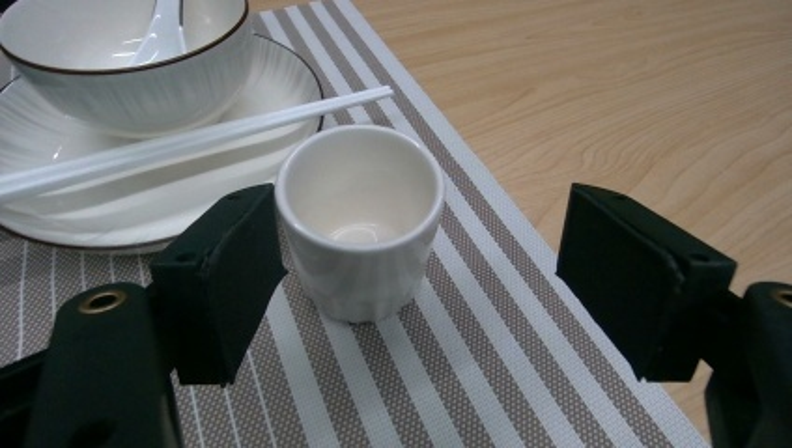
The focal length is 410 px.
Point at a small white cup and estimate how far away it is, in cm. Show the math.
Position in the image: (359, 185)
Endpoints: (345, 125), (388, 317)
Size in pixels = √((388 − 345)² + (317 − 125)²) = 197 px
Real size ≈ 8.8 cm
Distance from the camera = focal length × real size ÷ size in pixels = 410 × 8.8 ÷ 197 = 18.3 cm
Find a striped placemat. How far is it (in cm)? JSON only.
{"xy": [494, 368], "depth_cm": 18.3}
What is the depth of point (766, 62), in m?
0.36
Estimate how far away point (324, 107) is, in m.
0.23
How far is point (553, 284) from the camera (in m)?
0.21
